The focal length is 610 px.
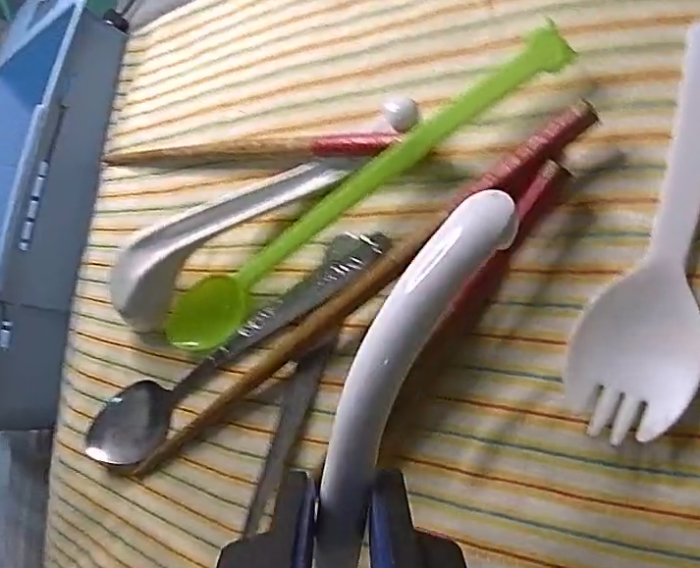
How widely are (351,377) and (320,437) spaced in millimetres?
79

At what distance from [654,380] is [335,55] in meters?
0.163

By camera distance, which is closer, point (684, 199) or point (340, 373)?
point (684, 199)

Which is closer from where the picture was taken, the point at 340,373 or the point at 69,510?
the point at 340,373

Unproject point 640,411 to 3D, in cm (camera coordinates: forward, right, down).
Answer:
(12.3, 6.6, 2.8)

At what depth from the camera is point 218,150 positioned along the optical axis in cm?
23.8

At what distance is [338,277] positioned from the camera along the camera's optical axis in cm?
19.1

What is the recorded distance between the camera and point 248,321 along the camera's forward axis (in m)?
0.211

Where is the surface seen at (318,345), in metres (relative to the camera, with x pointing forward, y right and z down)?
(0.190, -0.010, 0.019)

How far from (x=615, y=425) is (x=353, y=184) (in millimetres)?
101

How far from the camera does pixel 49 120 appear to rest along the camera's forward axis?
0.291 meters

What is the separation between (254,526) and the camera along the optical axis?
0.611 ft

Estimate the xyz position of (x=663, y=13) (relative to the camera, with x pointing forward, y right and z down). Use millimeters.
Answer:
(140, 86, -76)

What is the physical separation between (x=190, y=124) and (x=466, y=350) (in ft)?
0.589

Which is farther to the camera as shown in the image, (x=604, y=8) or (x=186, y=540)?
(x=186, y=540)

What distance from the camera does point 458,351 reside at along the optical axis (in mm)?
158

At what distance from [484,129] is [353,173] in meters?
0.047

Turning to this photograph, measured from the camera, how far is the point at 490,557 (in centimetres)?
13.6

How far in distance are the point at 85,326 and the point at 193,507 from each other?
12.2 centimetres

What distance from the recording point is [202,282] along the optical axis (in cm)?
21.9

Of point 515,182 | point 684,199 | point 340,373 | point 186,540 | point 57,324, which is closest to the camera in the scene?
point 684,199

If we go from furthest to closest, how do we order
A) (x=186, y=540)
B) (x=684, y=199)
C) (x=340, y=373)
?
(x=186, y=540) → (x=340, y=373) → (x=684, y=199)

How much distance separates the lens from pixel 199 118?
0.267m
